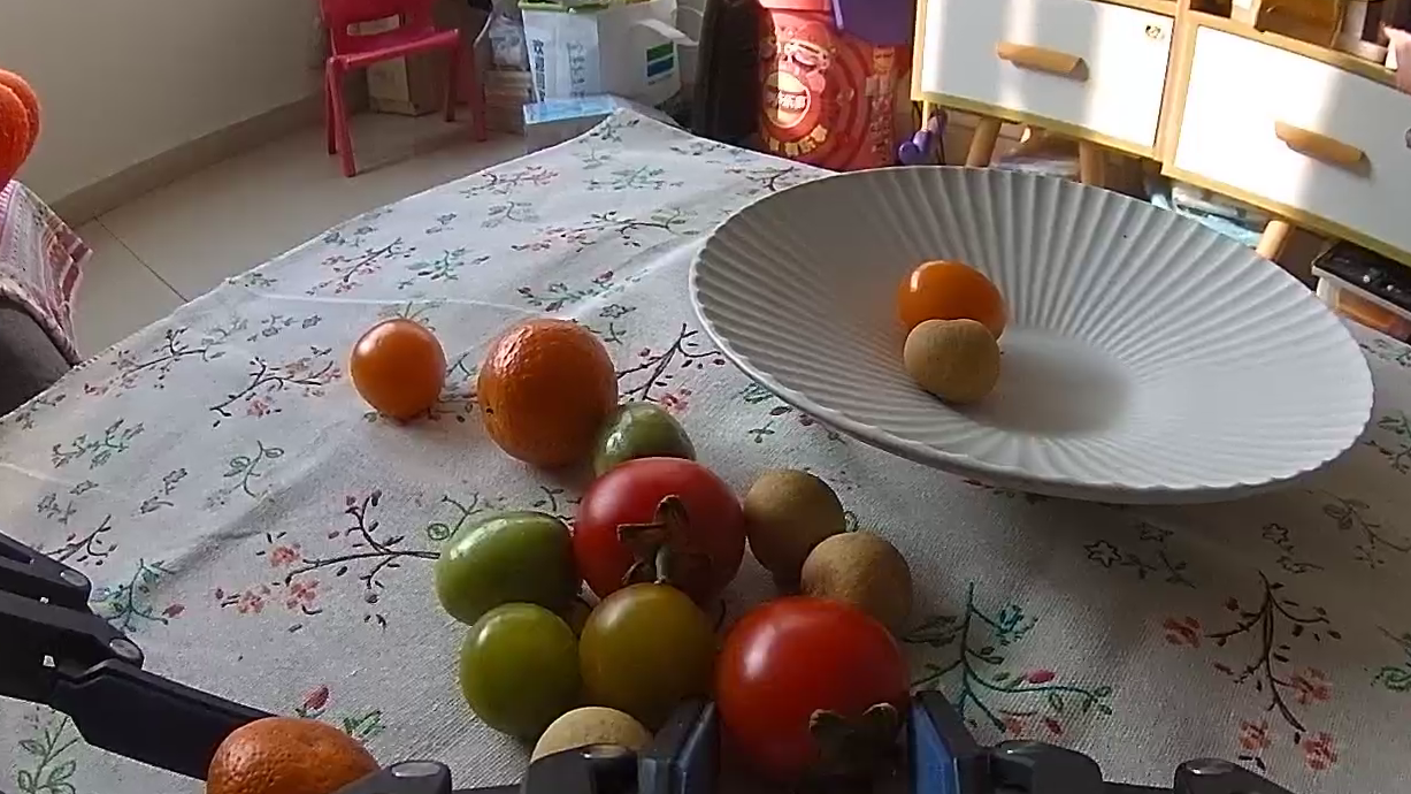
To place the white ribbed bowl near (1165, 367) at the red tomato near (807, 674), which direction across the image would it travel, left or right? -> Left.
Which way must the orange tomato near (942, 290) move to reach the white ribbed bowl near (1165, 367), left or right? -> Right.
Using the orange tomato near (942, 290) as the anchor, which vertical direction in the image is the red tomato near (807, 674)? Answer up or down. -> Down.
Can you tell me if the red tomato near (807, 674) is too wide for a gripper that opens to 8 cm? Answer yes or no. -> No.
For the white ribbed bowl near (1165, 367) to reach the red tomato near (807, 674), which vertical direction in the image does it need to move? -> Down.
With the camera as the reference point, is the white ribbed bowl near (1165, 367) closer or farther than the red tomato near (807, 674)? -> Farther.
